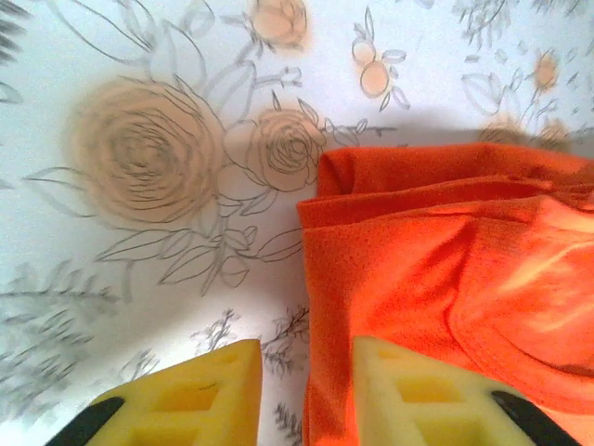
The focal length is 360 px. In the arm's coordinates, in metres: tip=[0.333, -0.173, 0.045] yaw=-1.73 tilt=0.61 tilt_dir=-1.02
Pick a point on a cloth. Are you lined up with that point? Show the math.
Cloth: at (450, 253)
Where the gripper would land if lowered straight down: (266, 324)
Error right in the picture ≈ 0.052 m
Error up in the picture ≈ 0.023 m
Picture right, in the arm's axes = (cos(yaw), sin(yaw)) = (cos(-1.73), sin(-1.73)) = (-0.159, -0.987)
Picture up, in the arm's axes = (-sin(yaw), cos(yaw)) = (0.987, -0.159)
Move = error right × picture right + error up × picture up = 0.052 × (-0.159, -0.987) + 0.023 × (0.987, -0.159) = (0.014, -0.055) m
New position = tip + move = (0.333, -0.173) + (0.014, -0.055) = (0.347, -0.228) m
Length of the move = √(0.014² + (-0.055)²) = 0.057 m
Lined up (within 0.02 m)? 0.057 ≥ 0.02, so no
